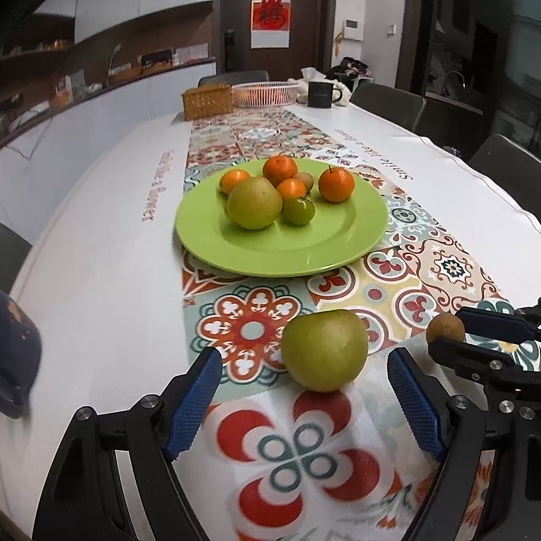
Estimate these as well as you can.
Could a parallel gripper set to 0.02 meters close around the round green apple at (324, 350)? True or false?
false
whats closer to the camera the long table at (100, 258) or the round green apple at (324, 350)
That would be the round green apple.
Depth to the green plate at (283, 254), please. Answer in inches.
Close to 8.2 inches.
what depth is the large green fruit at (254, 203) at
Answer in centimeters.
It's 20.9 centimeters away.
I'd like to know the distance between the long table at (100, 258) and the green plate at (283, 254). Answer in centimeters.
About 21.0 centimeters.
